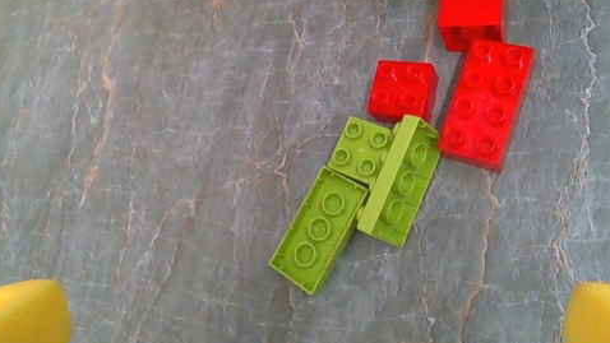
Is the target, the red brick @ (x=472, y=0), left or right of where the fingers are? For the red brick @ (x=472, y=0), it's right.
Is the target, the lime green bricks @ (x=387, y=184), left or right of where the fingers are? For the lime green bricks @ (x=387, y=184), it's right.
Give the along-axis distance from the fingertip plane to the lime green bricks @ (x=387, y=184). 14.0 cm or so.
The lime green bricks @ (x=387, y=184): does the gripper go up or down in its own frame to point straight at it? The gripper should go down.
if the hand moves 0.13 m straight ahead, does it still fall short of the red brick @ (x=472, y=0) yep
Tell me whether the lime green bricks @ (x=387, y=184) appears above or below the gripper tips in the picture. The lime green bricks @ (x=387, y=184) appears above the gripper tips in the picture.
